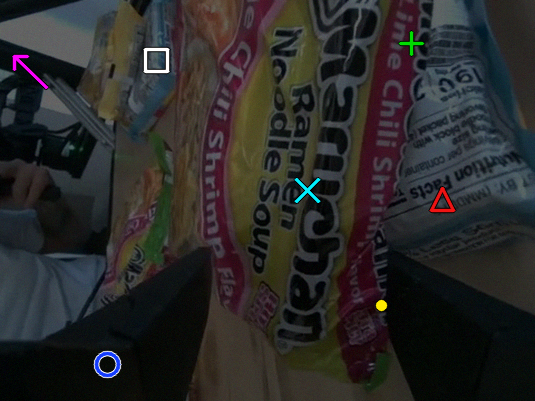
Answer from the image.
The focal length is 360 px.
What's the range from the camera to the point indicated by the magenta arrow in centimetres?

50.0 cm

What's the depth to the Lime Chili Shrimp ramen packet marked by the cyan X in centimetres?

8.1 cm

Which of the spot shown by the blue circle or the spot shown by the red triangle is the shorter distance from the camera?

the spot shown by the blue circle

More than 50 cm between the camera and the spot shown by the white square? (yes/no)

no

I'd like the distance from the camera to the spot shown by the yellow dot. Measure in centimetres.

9.2 cm

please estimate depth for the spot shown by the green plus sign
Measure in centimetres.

7.5 cm

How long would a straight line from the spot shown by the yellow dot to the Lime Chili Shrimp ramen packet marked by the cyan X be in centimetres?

3.7 cm

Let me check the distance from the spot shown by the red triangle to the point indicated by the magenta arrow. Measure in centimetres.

61.1 cm

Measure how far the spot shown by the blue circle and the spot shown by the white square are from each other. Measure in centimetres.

34.1 cm

